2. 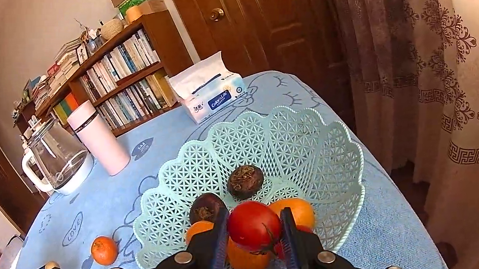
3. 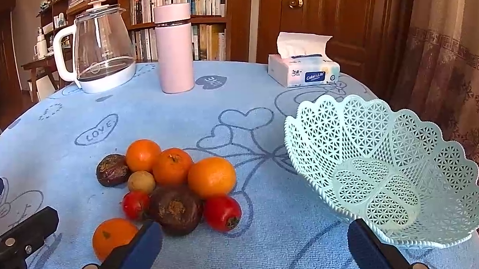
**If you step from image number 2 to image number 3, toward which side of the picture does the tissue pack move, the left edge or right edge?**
Right edge.

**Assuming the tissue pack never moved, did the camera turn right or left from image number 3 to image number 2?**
Right.

